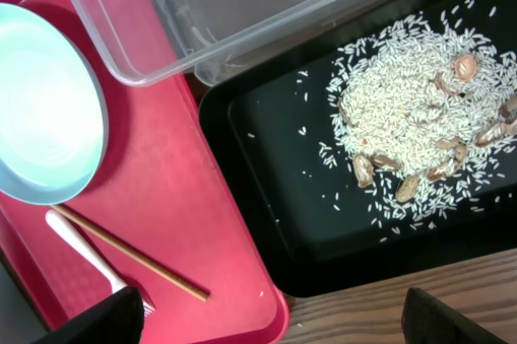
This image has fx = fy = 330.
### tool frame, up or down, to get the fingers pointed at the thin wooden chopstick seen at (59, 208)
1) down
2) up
1

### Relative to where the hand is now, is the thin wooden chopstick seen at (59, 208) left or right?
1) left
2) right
1

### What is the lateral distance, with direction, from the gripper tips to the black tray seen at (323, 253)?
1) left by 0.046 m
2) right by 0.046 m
2

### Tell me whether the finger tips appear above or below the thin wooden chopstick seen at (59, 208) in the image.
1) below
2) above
1

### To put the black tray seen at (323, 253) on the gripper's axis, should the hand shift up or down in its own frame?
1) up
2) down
2

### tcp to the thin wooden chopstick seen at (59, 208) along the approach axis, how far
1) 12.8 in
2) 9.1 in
2

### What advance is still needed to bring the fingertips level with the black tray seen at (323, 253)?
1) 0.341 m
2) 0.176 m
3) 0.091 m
2

